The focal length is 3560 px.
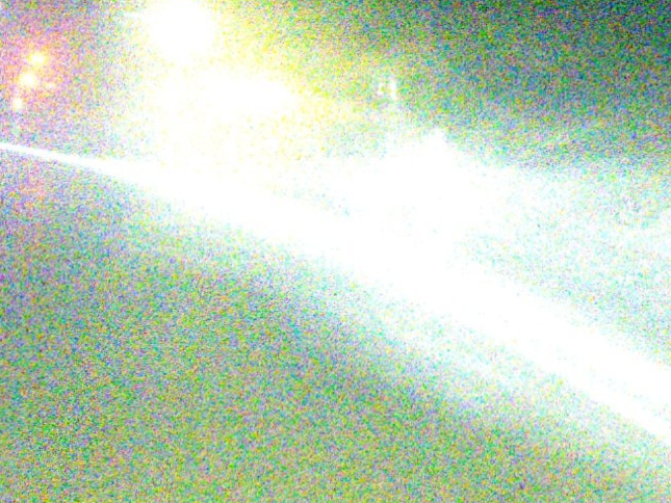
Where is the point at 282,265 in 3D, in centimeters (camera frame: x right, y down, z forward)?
(-78, 21, 5175)

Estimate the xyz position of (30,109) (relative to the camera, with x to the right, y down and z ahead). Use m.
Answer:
(-4.90, -2.28, 57.38)

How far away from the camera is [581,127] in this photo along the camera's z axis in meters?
44.6

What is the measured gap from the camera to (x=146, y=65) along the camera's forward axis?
5745 centimetres

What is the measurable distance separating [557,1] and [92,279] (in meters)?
8.36

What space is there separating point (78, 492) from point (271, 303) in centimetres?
3839

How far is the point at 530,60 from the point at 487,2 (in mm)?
1065

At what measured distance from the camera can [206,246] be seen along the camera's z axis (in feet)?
170

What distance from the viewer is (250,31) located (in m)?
51.7

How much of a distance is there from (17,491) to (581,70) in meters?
31.1

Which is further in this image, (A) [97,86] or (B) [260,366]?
(A) [97,86]

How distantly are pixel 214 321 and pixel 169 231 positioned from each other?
147cm

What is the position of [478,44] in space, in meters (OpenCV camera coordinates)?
(2.07, -2.98, 51.58)

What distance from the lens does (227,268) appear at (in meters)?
51.8

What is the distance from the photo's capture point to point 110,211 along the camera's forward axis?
5167cm

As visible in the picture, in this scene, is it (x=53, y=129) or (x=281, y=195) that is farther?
(x=53, y=129)

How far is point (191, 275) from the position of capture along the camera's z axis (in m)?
51.7

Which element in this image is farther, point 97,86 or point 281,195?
point 97,86

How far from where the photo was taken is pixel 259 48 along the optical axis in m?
51.7

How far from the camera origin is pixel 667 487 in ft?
45.3

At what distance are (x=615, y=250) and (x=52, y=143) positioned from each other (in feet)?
89.5
